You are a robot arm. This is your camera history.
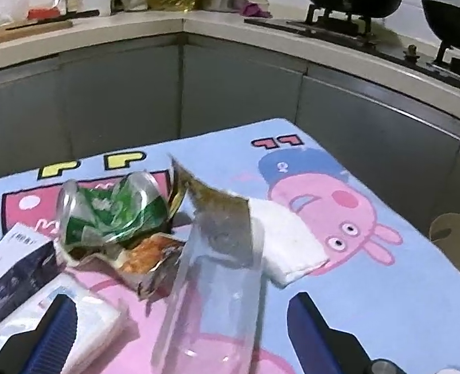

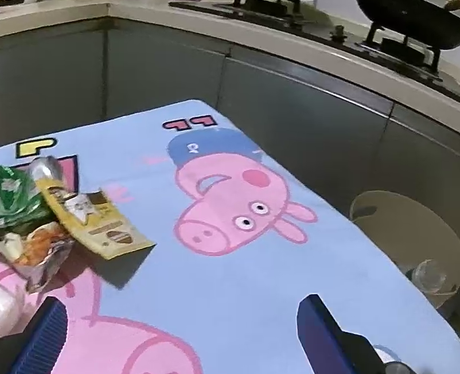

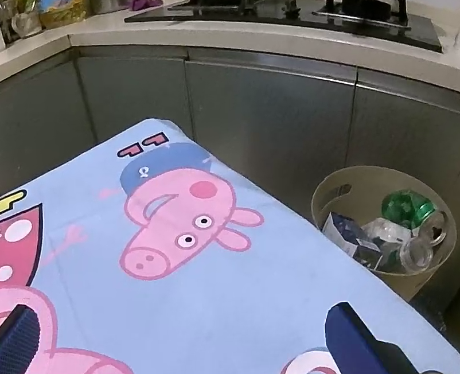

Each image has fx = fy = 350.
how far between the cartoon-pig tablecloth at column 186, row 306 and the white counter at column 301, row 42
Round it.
51 cm
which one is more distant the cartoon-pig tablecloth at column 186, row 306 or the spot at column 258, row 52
the spot at column 258, row 52
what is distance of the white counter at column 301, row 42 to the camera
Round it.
61 cm
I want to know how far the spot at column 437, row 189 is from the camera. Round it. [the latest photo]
63 cm
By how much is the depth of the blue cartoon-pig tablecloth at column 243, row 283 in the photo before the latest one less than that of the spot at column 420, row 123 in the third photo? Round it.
27 cm
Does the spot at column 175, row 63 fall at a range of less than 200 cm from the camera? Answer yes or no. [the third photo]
yes
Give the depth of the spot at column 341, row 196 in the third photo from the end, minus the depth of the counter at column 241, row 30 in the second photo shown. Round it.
-28 cm
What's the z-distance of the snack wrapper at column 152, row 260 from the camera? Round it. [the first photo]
28 cm
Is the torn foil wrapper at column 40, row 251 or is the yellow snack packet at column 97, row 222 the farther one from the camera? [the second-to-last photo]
the yellow snack packet
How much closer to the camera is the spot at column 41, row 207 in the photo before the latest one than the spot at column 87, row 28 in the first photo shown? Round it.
44 cm
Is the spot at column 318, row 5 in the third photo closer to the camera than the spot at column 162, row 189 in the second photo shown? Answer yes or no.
no
